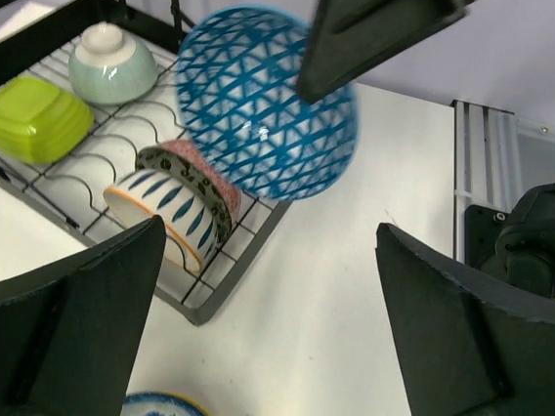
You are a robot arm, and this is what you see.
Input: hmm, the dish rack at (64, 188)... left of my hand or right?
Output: left
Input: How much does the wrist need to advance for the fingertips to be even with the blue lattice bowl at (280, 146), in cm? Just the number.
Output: 8.7
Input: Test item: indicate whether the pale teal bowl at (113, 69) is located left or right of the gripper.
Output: left
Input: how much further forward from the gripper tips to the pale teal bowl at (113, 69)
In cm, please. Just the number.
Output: 31.7
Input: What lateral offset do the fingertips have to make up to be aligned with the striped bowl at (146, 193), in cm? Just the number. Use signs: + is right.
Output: -10.8
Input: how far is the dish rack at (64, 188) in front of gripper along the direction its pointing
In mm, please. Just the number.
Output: 183
